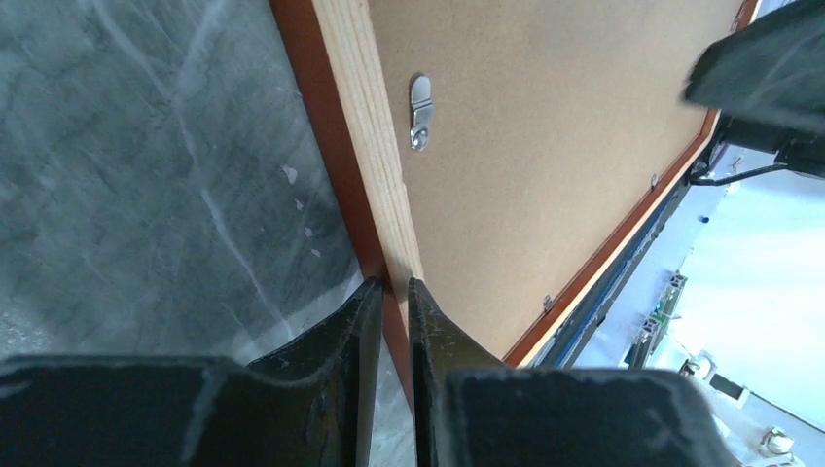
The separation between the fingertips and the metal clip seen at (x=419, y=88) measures 3 inches.
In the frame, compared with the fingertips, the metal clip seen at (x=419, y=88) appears higher.
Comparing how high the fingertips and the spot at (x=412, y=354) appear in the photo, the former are higher.
